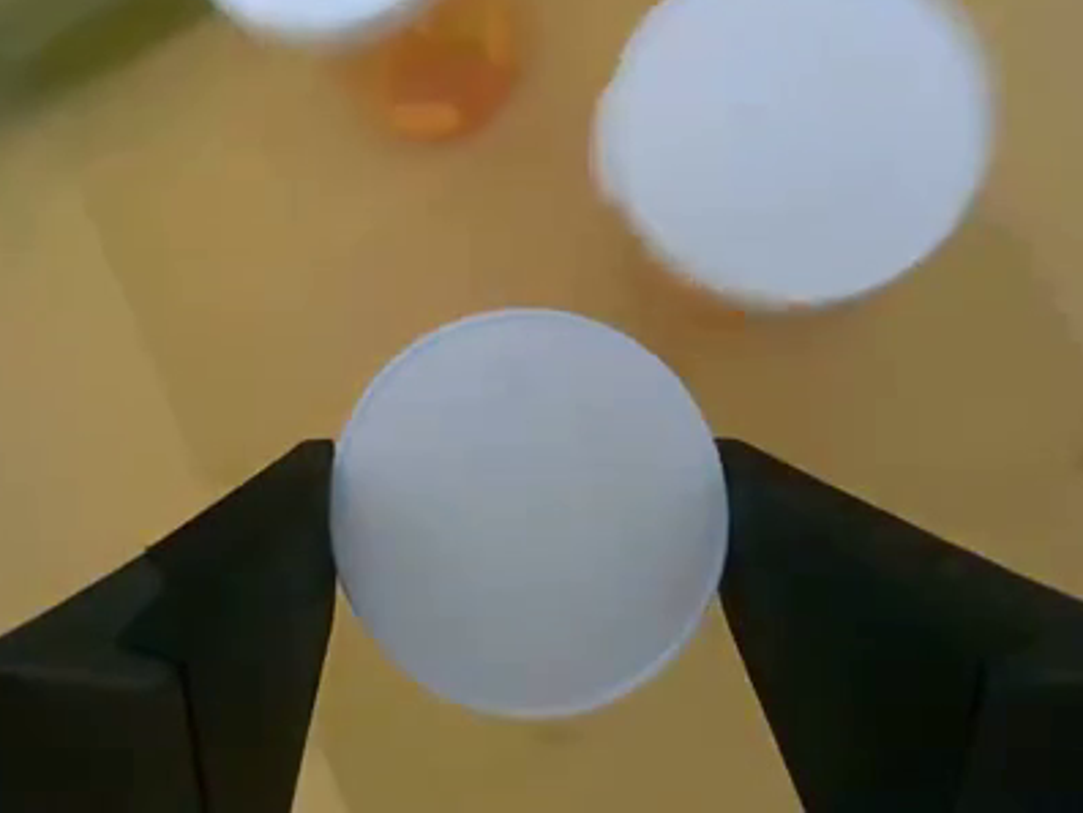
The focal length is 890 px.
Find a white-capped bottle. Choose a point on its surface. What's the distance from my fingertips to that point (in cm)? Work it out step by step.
Where the fingertips would meet: pixel (528, 484), depth ≈ 11.0 cm
White-capped bottle: pixel (527, 508), depth ≈ 10.0 cm
Ahead = object depth − fingertip depth = 10.0 − 11.0 = -1.0 cm
Right of the fingertips ≈ -0.1 cm
Down from the fingertips ≈ 0.1 cm
Distance = √(ahead² + right² + down²) = √((-1.0)² + (-0.1)² + 0.1²) = 1.0 cm
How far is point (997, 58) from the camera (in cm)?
16.5
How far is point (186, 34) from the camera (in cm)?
19.5
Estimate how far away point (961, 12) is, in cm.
16.6
